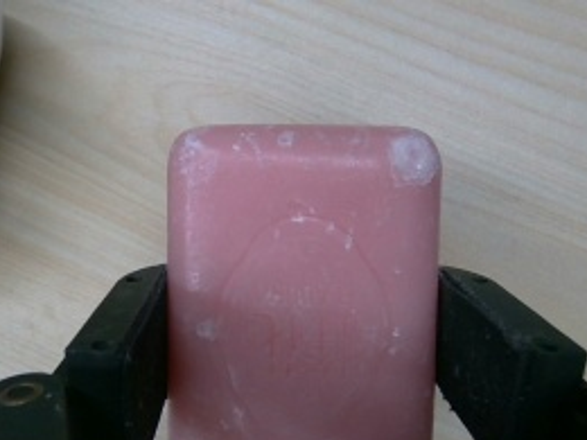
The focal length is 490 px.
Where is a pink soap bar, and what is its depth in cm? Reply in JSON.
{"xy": [303, 201], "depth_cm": 8.4}
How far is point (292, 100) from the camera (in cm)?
17.2
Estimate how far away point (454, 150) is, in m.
0.167
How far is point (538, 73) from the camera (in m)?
0.165
